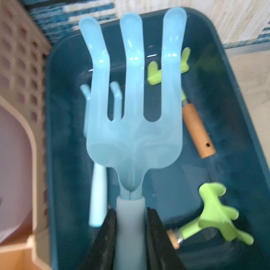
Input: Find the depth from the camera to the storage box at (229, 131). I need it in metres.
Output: around 0.210 metres
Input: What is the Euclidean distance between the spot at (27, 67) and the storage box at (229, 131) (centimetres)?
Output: around 26.9 centimetres
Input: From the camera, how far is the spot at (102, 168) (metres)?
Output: around 0.225 metres
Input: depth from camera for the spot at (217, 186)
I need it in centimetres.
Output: around 22.2 centimetres
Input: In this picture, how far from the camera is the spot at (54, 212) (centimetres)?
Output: around 17.2 centimetres
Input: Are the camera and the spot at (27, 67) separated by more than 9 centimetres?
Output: yes
